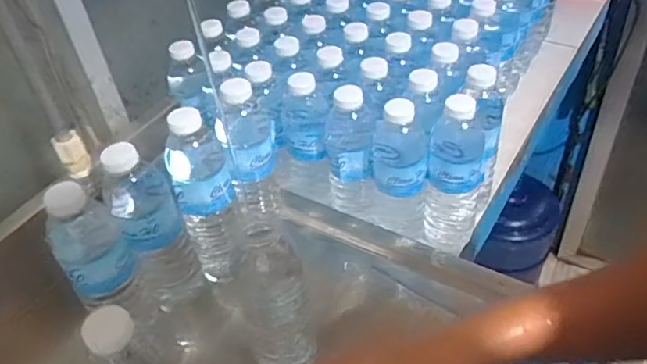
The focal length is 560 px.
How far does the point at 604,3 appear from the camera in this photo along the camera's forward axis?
111.2cm

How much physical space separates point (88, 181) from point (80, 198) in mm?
98

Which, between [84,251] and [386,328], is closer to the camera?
[84,251]

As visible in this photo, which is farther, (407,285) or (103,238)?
(407,285)

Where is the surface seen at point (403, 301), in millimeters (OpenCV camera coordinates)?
(87, 130, 608)

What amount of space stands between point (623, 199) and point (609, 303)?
5.714 feet

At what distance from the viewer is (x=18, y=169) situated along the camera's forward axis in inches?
25.77

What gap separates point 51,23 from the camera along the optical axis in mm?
607

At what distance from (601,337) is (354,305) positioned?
0.281 metres

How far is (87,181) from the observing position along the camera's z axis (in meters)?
0.566

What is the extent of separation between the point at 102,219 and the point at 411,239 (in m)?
0.345

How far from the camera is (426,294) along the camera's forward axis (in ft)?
2.000

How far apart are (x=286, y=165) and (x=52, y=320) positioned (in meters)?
0.353

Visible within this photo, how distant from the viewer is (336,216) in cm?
69.4

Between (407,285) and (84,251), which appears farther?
(407,285)

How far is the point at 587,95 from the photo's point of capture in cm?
125.5

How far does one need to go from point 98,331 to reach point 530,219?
1.136 meters

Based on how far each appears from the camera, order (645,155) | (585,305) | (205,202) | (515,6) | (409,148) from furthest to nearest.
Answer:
(645,155) → (515,6) → (409,148) → (205,202) → (585,305)

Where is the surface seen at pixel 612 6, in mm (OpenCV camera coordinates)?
(578, -351, 1118)

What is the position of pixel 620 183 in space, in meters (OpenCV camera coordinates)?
(1.023, 0.004, 1.921)

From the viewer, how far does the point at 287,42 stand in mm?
690

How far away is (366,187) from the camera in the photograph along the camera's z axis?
686mm

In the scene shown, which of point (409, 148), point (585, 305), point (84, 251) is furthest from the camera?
point (409, 148)
